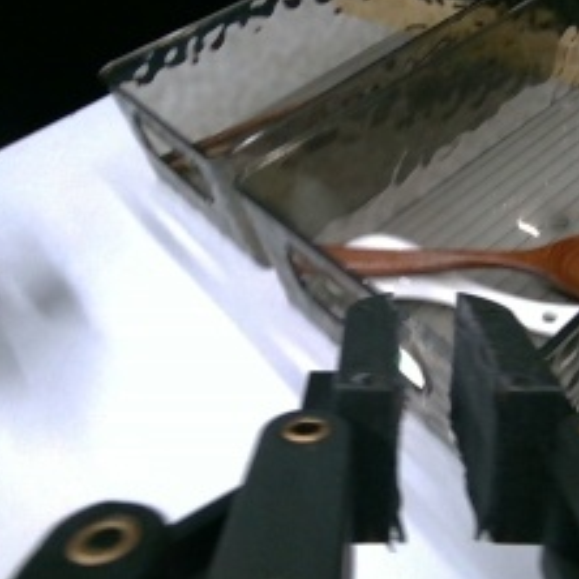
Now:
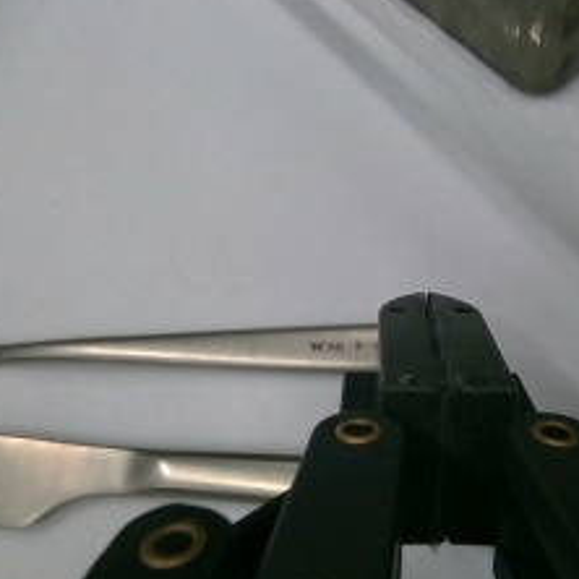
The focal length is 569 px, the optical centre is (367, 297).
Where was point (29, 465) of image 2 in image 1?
out of view
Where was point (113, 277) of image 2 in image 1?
out of view
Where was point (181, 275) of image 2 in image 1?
out of view
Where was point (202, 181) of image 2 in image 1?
hidden
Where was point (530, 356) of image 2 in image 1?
out of view
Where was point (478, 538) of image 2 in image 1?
on the gripper
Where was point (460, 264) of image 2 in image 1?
out of view
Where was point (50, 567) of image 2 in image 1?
out of view
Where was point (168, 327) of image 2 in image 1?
out of view
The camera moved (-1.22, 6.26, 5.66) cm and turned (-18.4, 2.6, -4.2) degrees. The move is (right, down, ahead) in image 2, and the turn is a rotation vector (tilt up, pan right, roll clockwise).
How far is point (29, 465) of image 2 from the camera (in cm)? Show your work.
In image 1: out of view, so can't triangulate
Depth by eye ≈ 13.9 cm
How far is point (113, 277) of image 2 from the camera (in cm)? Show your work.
In image 1: out of view, so can't triangulate
Depth by eye ≈ 15.9 cm
